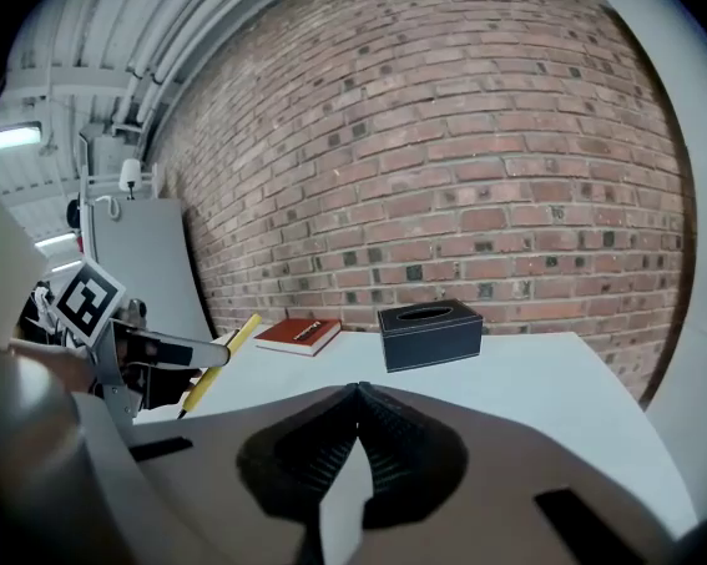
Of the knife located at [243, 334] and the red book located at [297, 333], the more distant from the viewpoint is the red book.
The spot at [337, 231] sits 21 in from the camera.
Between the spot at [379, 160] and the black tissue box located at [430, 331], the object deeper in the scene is the spot at [379, 160].
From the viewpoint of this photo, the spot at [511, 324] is 15 in away.
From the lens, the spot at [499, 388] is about 9 in away.
